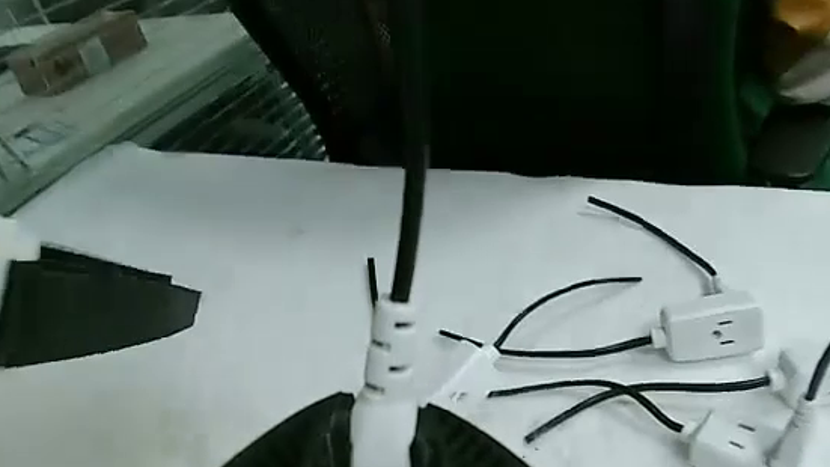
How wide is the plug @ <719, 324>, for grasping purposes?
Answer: 0.034 meters
